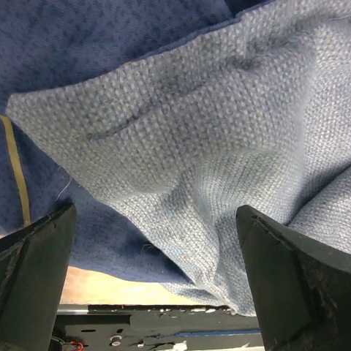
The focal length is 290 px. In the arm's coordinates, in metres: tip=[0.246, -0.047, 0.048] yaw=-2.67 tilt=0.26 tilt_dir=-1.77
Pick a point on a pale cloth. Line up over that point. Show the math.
Pale cloth: at (210, 131)
Going straight down, the gripper lands at: (156, 212)
Gap right in the image ≈ 0.018 m
Gap up in the image ≈ 0.055 m
Image right, in the arm's axes = (cos(yaw), sin(yaw)) = (cos(-2.67), sin(-2.67)) = (-0.891, -0.454)
Image up, in the arm's axes = (-sin(yaw), cos(yaw)) = (0.454, -0.891)
Move = gap right · image right + gap up · image up = 0.018 · (-0.891, -0.454) + 0.055 · (0.454, -0.891) = (0.009, -0.057) m
Goal = tip + move = (0.246, -0.047) + (0.009, -0.057) = (0.255, -0.104) m
Length of the move = √(0.009² + (-0.057)²) = 0.058 m
Lined up to begin with (within 0.02 m)? 0.058 ≥ 0.02, so no
